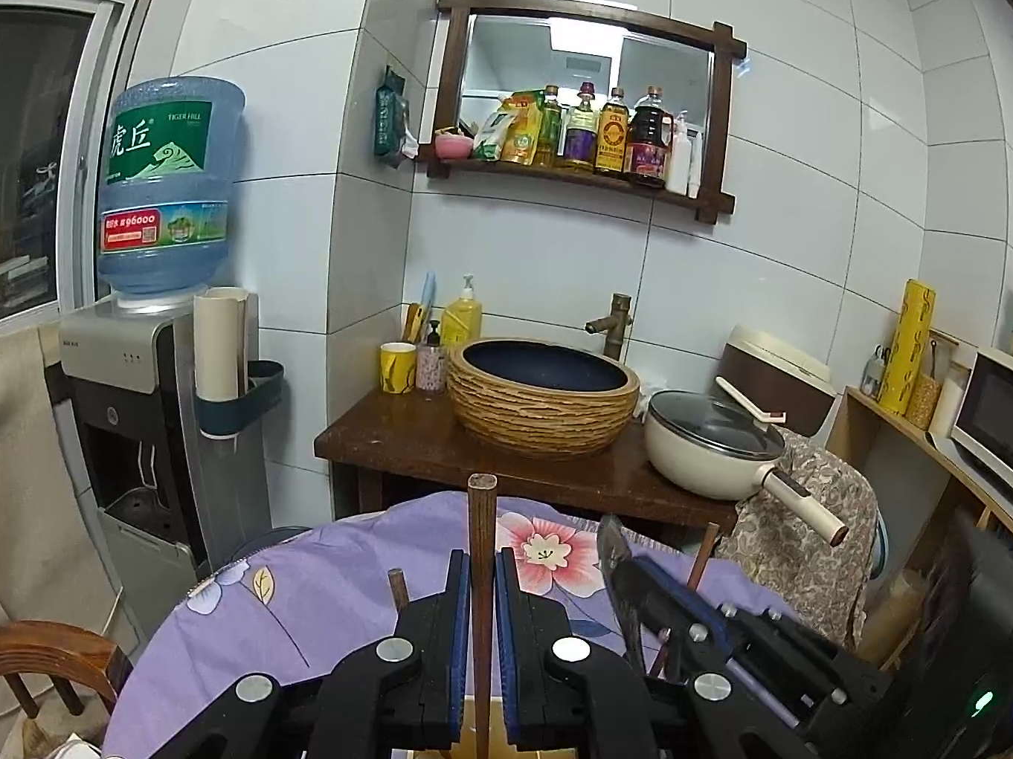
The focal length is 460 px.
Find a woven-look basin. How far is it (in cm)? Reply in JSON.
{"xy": [543, 398], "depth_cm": 74.1}
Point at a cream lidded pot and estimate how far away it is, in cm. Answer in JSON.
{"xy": [709, 443], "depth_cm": 69.5}
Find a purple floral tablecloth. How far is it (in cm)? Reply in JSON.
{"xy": [307, 614], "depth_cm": 43.3}
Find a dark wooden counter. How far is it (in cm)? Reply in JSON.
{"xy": [411, 450], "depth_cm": 81.5}
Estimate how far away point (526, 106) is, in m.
0.826
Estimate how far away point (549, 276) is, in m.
1.063
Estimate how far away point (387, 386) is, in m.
1.053
